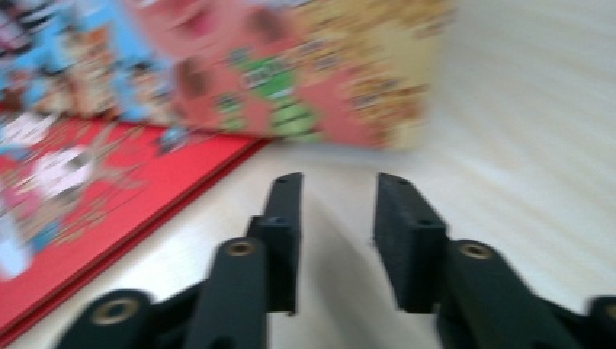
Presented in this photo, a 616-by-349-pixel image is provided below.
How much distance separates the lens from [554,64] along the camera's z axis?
0.170 metres

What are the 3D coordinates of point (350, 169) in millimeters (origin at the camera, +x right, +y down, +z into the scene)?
(19, -2, 140)

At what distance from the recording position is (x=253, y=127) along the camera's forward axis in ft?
0.441

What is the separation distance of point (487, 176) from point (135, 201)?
14.7 cm

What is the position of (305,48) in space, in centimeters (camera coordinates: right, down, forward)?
(-0.1, -4.6, 11.5)

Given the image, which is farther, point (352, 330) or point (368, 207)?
point (368, 207)

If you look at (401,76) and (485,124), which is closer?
(401,76)

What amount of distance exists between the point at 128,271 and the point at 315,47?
0.109m

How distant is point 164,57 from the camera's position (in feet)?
0.426

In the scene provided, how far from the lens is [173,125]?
0.143 meters

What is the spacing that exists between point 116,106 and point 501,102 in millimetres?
185

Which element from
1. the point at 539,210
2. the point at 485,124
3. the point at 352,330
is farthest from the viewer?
the point at 485,124

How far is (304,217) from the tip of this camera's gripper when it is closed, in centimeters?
2.2

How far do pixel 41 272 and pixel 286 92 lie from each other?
0.111 metres

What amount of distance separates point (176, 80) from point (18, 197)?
80 mm

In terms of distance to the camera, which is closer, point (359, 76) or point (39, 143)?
point (359, 76)

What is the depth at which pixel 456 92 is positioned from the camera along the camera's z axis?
0.162 meters

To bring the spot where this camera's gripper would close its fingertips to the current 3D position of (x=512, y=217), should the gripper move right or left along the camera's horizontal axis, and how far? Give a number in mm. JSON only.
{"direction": "right", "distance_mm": 73}

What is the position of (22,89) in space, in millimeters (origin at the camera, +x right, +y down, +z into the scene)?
(-137, -41, 151)

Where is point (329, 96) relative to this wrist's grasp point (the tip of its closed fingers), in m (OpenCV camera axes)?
(-0.001, -0.036, 0.009)

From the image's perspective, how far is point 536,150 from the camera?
141 millimetres

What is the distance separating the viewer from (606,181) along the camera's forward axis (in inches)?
5.18

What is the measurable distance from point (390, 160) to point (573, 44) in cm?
13.6

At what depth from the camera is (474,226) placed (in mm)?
123

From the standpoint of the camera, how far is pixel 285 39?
0.116 metres

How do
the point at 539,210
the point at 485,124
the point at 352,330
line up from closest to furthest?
the point at 352,330, the point at 539,210, the point at 485,124

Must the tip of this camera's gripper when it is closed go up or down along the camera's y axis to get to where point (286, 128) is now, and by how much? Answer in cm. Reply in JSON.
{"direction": "up", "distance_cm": 2.5}
